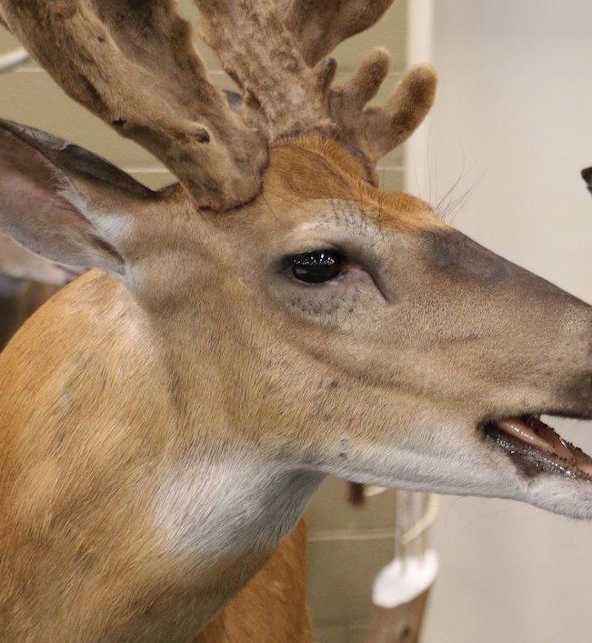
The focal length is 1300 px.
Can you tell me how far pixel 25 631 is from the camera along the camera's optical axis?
122cm

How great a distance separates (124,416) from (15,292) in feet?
4.34

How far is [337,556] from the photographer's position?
9.94ft

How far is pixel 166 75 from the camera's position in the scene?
3.72 ft

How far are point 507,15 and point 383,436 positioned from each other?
7.56ft

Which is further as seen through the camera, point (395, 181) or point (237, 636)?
point (395, 181)

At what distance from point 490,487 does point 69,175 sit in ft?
1.42

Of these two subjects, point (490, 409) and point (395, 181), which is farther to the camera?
point (395, 181)

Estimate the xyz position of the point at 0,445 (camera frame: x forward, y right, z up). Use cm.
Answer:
(122, -28, -12)

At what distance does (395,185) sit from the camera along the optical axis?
9.42 ft

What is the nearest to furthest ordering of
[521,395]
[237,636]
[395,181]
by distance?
[521,395] < [237,636] < [395,181]

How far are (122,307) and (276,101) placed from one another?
0.77 feet

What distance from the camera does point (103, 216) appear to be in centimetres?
111

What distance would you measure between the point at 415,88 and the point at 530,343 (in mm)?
391

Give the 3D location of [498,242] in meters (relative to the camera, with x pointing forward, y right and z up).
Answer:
(3.24, 0.51, 0.20)

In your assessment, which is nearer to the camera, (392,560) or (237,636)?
(237,636)

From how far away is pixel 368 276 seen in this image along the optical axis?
1089 mm

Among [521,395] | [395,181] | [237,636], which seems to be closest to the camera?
[521,395]

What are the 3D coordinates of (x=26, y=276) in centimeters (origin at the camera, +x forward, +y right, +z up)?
(240, -50, 8)

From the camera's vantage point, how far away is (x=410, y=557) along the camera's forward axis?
281 centimetres

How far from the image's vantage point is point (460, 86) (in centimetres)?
317

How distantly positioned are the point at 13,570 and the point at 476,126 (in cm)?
223

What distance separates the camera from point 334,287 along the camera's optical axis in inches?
42.6
